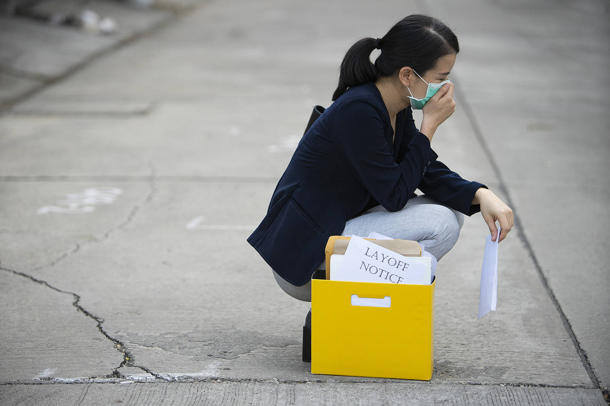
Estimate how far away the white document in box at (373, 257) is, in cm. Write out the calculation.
Edges: (326, 257), (431, 262)
Actual size ≈ 37.2 cm
Size in the image = √((431 - 326)² + (262 - 257)²) = 105 px
Focal length ≈ 1210 px
Distance from the camera = focal length · actual size / size in the image = 1210 · 37.2 / 105 = 428.7 cm
